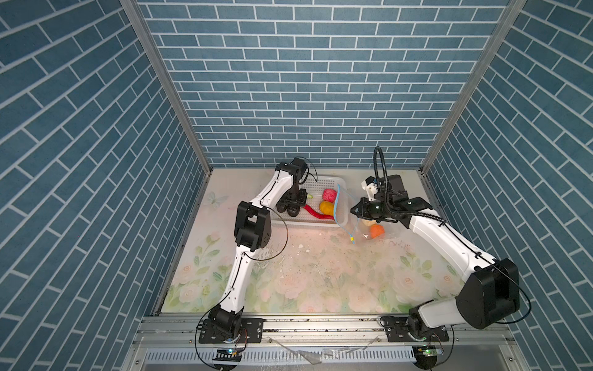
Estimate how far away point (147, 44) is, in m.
0.782
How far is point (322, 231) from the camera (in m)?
0.995
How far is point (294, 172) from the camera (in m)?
0.767
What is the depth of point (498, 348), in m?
0.732
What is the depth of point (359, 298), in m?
0.824
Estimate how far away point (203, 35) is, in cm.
78.6
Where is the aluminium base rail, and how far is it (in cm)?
(161, 343), 73.6 cm
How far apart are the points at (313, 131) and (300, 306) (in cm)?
74.7
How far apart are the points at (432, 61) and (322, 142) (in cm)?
54.5
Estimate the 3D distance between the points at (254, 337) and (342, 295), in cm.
32.6
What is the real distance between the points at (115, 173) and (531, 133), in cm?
122.5
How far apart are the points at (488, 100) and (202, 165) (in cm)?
130.5
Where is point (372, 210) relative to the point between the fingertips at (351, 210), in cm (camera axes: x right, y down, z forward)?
4.7, -1.1, -11.4
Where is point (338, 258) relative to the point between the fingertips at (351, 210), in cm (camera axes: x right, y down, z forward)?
-3.4, 20.1, 7.9
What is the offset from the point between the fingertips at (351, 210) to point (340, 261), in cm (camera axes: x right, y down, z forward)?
-2.8, 21.0, 7.0
